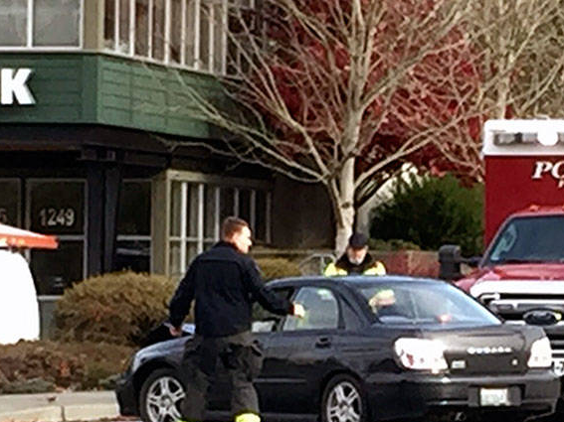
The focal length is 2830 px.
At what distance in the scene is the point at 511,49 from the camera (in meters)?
46.0

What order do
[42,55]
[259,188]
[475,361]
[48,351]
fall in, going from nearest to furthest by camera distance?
[475,361]
[48,351]
[42,55]
[259,188]

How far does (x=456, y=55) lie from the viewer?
153 feet

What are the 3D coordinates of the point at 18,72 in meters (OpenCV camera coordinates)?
(-3.96, -2.08, 42.44)

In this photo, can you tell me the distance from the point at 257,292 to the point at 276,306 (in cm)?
19

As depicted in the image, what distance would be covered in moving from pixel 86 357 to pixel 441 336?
9974 millimetres

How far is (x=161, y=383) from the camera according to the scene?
81.4 ft

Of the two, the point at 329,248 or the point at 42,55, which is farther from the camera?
the point at 329,248

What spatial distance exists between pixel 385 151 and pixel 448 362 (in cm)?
2545

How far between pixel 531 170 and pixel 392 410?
19.6 ft

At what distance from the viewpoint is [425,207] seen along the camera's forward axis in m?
50.9

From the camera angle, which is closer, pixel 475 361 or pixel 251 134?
pixel 475 361

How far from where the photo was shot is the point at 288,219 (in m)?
51.8

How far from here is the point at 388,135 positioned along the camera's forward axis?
4772 centimetres

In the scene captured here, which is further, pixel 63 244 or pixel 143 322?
pixel 63 244

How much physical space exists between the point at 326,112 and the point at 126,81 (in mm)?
3422

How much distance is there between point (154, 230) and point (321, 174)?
3304 millimetres

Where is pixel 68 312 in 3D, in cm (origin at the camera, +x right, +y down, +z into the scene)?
(-271, 129, 3585)

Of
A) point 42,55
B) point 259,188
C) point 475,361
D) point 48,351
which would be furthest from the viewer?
point 259,188

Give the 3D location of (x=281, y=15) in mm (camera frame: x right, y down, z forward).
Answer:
(-17, -3350, 48293)

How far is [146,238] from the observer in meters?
46.7

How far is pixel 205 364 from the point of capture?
75.0 ft

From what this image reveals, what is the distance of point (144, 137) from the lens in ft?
146
